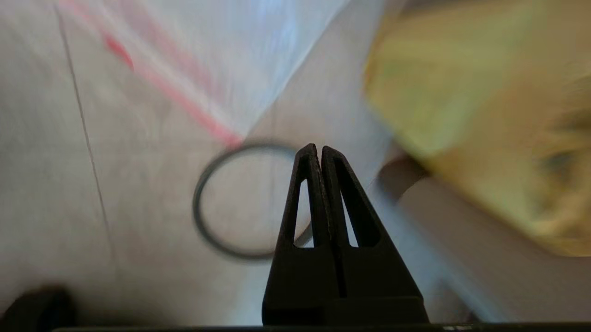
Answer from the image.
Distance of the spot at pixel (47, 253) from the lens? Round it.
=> The depth of the spot at pixel (47, 253) is 52 centimetres.
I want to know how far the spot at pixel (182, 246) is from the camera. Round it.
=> From where the picture was taken, the spot at pixel (182, 246) is about 57 centimetres away.
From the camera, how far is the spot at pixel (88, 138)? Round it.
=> Measured from the camera, the spot at pixel (88, 138) is 47 centimetres away.
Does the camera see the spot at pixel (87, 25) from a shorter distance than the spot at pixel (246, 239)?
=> Yes
